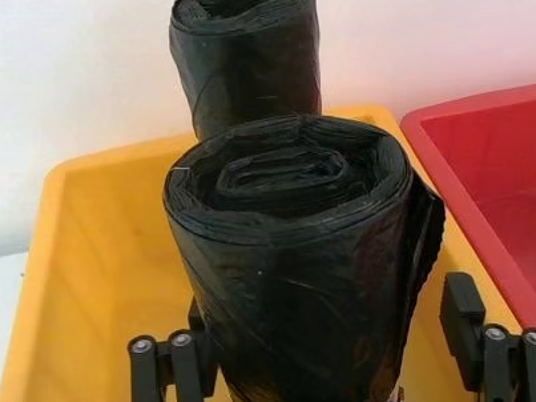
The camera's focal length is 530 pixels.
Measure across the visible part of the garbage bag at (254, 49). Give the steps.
Actual size ≈ 4.7 cm
Opposite edges: (177, 67), (318, 35)
Size in the image = √((318 - 177)² + (67 - 35)²) = 145 px
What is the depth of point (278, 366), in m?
0.124
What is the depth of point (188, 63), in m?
0.163
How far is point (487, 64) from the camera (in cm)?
32.0
